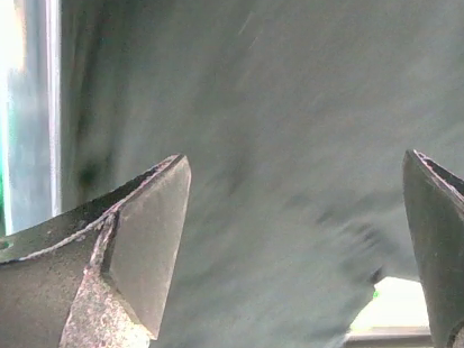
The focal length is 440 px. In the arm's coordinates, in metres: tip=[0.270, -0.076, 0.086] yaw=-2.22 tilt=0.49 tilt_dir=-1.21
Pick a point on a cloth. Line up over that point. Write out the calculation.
Cloth: pixel (293, 12)
Going straight down, the gripper lands at: (252, 83)
Offset right in the image ≈ 0.020 m
Offset up in the image ≈ 0.033 m
Image right, in the arm's axes = (cos(yaw), sin(yaw)) = (cos(-2.22), sin(-2.22)) = (-0.605, -0.797)
Image up, in the arm's axes = (-sin(yaw), cos(yaw)) = (0.797, -0.605)
Move = offset right × image right + offset up × image up = 0.020 × (-0.605, -0.797) + 0.033 × (0.797, -0.605) = (0.014, -0.036) m
New position = tip + move = (0.270, -0.076) + (0.014, -0.036) = (0.284, -0.112) m
Length of the move = √(0.014² + (-0.036)²) = 0.039 m
Lined up before the move (within 0.02 m)? 0.039 ≥ 0.02, so no
